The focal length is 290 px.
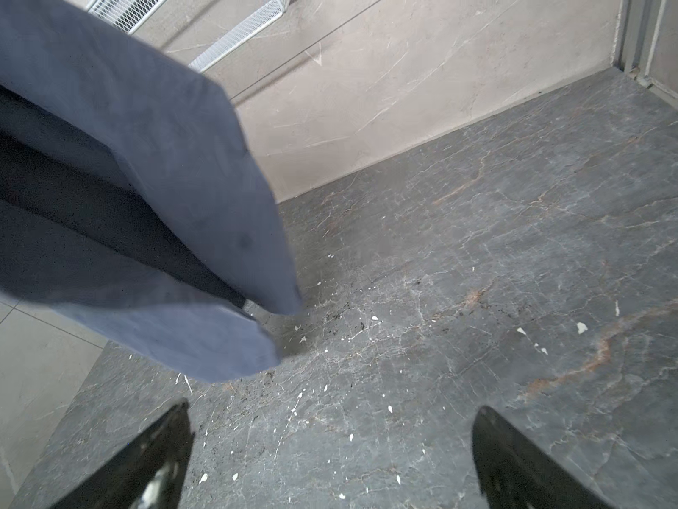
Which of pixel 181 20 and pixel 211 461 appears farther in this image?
pixel 181 20

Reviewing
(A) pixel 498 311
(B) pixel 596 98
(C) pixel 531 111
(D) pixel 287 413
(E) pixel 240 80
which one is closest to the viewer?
(A) pixel 498 311

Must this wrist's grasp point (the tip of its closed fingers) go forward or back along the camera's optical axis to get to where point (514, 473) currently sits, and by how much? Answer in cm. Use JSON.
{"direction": "back", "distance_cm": 2.2}

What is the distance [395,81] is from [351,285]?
352mm

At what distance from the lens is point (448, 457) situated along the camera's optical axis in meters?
0.25

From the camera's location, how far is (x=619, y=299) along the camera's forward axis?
266 mm

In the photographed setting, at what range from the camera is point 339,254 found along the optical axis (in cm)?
47.9

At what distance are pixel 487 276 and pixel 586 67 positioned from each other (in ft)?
1.37

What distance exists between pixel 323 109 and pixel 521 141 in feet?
1.13

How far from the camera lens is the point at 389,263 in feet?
1.37

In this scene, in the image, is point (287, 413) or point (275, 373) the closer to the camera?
point (287, 413)

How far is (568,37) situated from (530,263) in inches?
15.00

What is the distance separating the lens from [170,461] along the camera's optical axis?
0.08 meters

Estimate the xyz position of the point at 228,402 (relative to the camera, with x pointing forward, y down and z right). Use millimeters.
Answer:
(402, 198, -158)

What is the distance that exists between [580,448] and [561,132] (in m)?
0.38

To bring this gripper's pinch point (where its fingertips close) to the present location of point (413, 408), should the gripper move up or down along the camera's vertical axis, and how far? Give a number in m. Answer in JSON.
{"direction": "down", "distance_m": 0.096}

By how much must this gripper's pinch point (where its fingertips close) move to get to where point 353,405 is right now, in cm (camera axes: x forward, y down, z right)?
(22.5, 10.8, 1.9)

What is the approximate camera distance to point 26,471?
56.5 centimetres

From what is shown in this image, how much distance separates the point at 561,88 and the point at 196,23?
23.82 inches

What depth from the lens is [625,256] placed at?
28.4 centimetres

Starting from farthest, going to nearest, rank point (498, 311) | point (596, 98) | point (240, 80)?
point (240, 80) → point (596, 98) → point (498, 311)

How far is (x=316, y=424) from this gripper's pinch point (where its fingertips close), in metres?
0.27

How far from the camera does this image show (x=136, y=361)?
1.884ft

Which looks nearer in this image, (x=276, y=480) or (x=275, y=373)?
(x=276, y=480)

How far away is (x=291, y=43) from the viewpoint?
479 mm

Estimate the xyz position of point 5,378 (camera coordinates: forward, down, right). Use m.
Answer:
(0.580, 0.243, -0.700)

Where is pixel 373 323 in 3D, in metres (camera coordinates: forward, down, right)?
(0.369, 0.084, 0.043)
